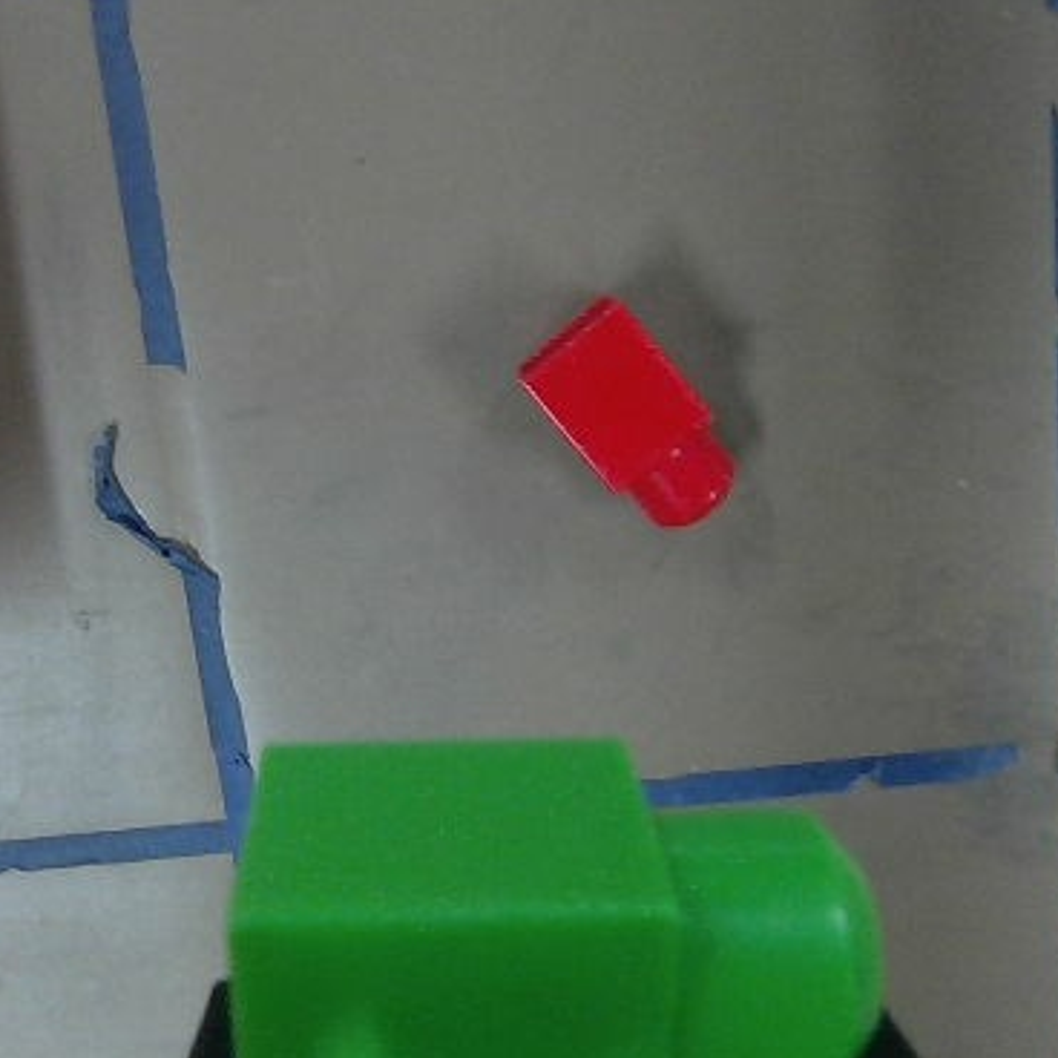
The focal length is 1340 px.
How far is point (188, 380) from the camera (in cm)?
35.6
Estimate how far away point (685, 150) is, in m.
0.34
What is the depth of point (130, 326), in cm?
35.3
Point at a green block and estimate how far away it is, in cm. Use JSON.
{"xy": [455, 924], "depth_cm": 11.1}
